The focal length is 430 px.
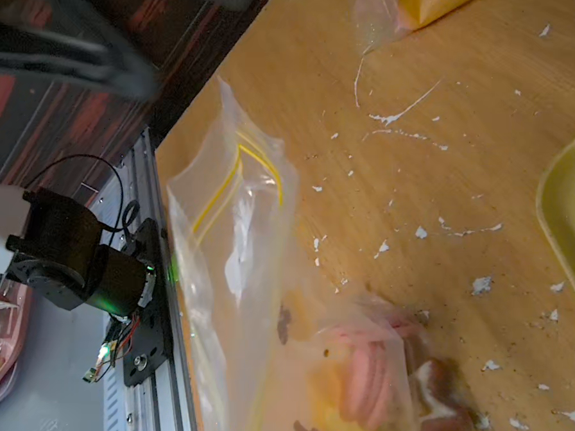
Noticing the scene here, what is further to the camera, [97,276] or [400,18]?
[97,276]

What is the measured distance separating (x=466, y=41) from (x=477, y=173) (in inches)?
4.04

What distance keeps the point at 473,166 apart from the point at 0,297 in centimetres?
75.8

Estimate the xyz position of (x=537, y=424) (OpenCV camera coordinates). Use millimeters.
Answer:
(108, 86, 195)

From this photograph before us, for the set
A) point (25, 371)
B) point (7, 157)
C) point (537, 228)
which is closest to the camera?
point (537, 228)

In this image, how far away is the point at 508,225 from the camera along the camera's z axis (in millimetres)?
247

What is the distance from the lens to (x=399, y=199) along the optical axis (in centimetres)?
30.1

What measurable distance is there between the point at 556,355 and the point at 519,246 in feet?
0.179

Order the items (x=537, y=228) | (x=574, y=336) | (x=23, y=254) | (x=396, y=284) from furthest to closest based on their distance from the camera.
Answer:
(x=23, y=254), (x=396, y=284), (x=537, y=228), (x=574, y=336)

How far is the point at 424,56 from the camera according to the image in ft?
1.141

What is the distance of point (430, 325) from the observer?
0.246m

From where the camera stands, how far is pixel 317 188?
360 millimetres

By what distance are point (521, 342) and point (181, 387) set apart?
263mm

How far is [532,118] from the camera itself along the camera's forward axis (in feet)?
0.878

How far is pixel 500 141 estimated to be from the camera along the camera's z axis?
27.4 centimetres

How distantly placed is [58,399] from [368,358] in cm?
45.5

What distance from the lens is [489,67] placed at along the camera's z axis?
0.995ft

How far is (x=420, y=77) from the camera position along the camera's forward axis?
1.116 ft

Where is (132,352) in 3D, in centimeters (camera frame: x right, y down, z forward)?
(-16.2, 13.4, 42.1)

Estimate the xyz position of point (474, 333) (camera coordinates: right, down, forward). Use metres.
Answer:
(0.094, 0.058, 0.230)

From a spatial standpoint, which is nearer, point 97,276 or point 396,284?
point 396,284

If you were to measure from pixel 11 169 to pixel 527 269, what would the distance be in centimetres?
74.4
